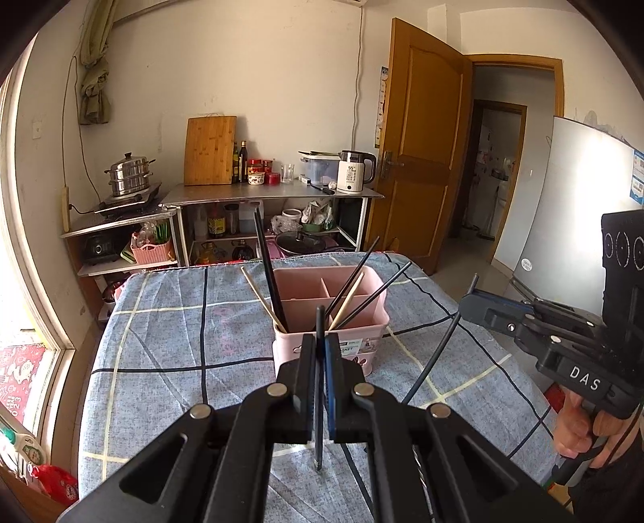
Operator: What's the camera depth reading for the pink caddy at <374, 341>? (Unit: centimeters) Roughly is fine. Tell me briefly.
Robot: The depth is 32 centimetres.
Operator: How far back is the spot at <491, 157> relative to the spot at <417, 398>, as seen by the camera? (Unit: centimeters) Roughly is fine. Tell me briefly.
Robot: Roughly 242 centimetres farther from the camera.
Operator: What's the z-distance of the spot at <125, 175> from the camera? (Unit: centimeters) Roughly is fine. Tell me briefly.
Robot: 90 centimetres, roughly.
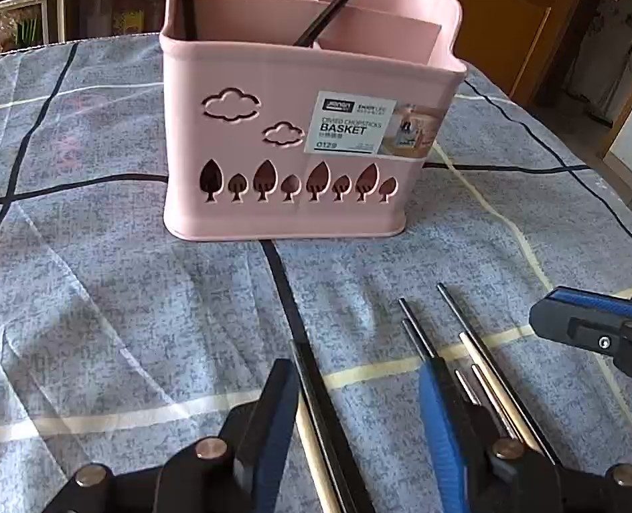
Operator: What's the camera depth reading for the black chopstick at <325, 447>? (Unit: centimeters) Roughly is fine. Tell me briefly.
Robot: The depth is 15 centimetres.
Operator: What's the z-distance of the pink plastic utensil basket at <308, 99> from the camera? (Unit: centimeters) Roughly is fine. Tell me briefly.
Robot: 18 centimetres, roughly.
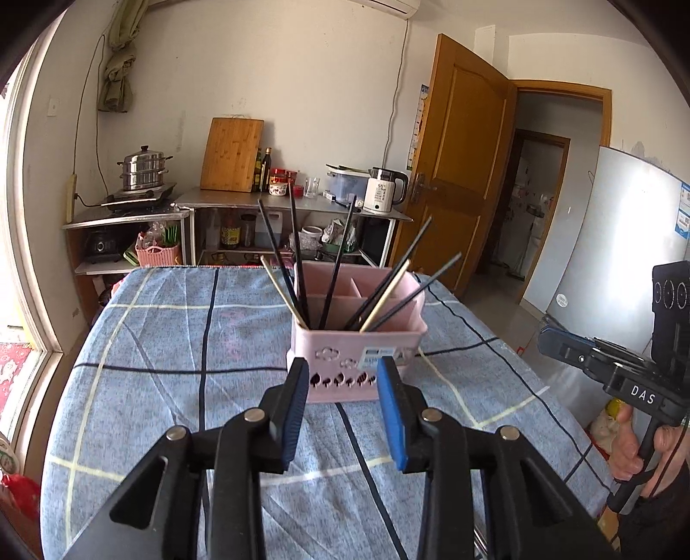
Operator: What's the camera depth reading for the blue checked tablecloth at <151, 366>? (Unit: centimeters) Roughly is fine. Tell me briefly.
Robot: The depth is 28 centimetres.
Operator: What's the z-distance of the pink utensil holder at <358, 345> from the camera? (Unit: centimeters) Roughly is fine. Tell me briefly.
Robot: 27 centimetres, roughly.
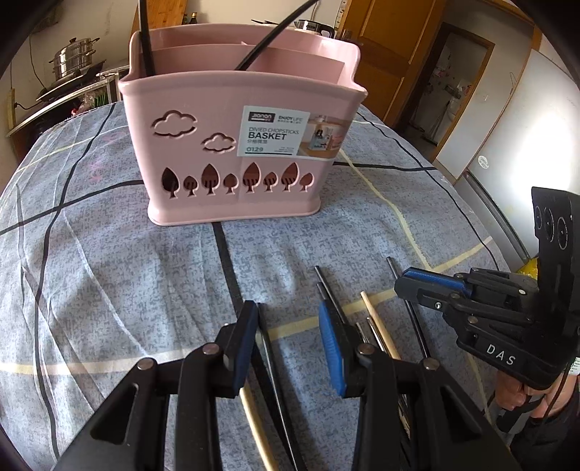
Operator: What's the camera depth reading for the pale chopstick at <253, 413>? (Unit: centimeters) Roughly is fine. Tell me briefly.
Robot: The depth is 9 centimetres.
Operator: What's the z-distance of the pink divided basket at <236, 152> from the camera? (Unit: centimeters) Roughly is fine. Tell me briefly.
Robot: 12 centimetres, roughly.
